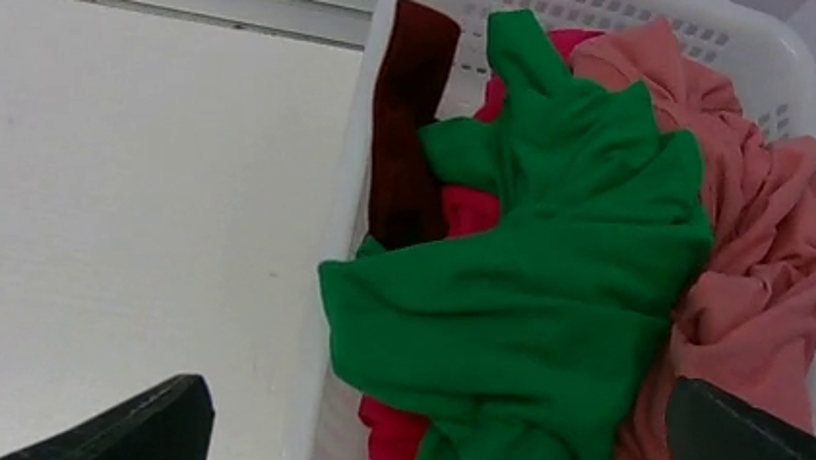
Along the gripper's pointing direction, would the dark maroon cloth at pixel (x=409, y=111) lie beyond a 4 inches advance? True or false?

True.

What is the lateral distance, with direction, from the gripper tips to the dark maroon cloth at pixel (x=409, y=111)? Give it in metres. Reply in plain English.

To be in line with the dark maroon cloth at pixel (x=409, y=111), the fingertips should slide 0.015 metres left.

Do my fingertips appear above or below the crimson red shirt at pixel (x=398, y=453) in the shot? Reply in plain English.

In the shot, the fingertips are above the crimson red shirt at pixel (x=398, y=453).

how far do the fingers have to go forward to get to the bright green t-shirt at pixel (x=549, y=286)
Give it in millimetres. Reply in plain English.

The approach-axis offset between the TCP and the bright green t-shirt at pixel (x=549, y=286) is 125 millimetres.

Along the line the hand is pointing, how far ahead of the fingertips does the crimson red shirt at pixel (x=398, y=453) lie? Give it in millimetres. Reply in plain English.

The forward distance from the fingertips along the approach axis to the crimson red shirt at pixel (x=398, y=453) is 102 millimetres.

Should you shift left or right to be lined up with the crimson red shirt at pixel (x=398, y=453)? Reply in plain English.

In the photo, the crimson red shirt at pixel (x=398, y=453) is found to the left of the gripper.

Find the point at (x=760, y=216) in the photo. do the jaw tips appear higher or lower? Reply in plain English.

The jaw tips are lower in the photo.

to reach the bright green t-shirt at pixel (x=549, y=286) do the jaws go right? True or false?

True.

